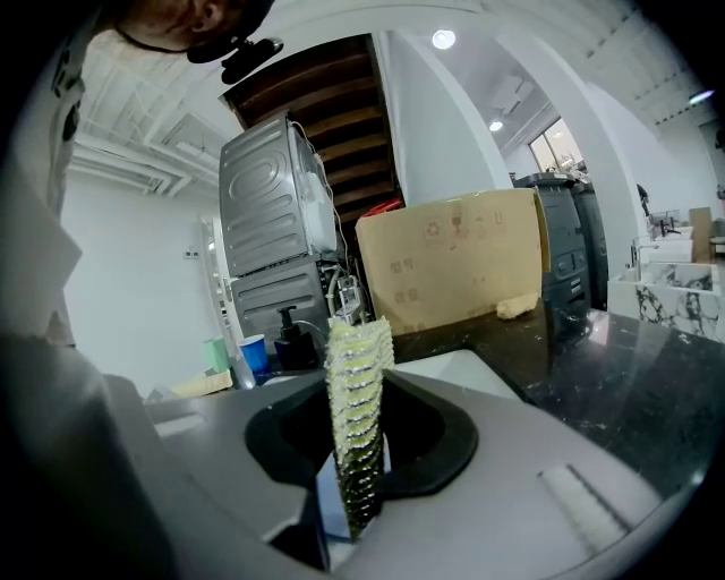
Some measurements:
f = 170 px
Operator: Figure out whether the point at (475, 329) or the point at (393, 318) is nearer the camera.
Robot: The point at (475, 329).
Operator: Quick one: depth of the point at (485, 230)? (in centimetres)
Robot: 35.3 centimeters.
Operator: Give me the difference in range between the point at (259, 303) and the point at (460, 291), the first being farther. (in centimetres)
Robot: 32.2 centimeters.
